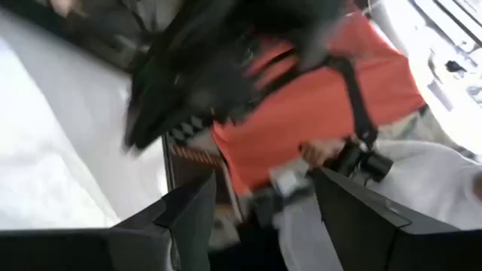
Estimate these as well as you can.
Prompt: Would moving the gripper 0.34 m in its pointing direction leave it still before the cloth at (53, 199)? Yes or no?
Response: no

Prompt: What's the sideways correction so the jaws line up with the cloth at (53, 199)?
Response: left 0.270 m

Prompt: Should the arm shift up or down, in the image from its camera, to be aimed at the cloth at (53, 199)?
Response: down

